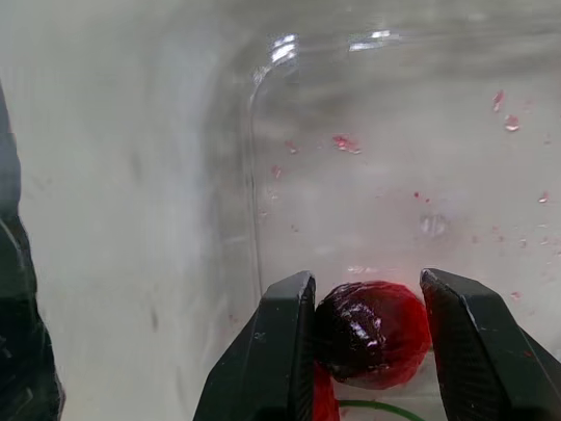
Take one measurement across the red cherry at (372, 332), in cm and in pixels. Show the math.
Actual size ≈ 2.5 cm
Edges: (372, 282), (372, 388)
Apparent size = 388 - 282 = 106 px
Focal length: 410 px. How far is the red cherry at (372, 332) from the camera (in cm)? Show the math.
Distance from the camera = focal length * actual size / apparent size = 410 * 2.5 / 106 = 9.7 cm
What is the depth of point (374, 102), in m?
0.109
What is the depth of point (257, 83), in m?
0.107
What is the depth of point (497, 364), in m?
0.063
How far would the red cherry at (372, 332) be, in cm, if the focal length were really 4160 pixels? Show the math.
Distance from the camera = focal length * actual size / apparent size = 4160 * 2.5 / 106 = 98.1 cm
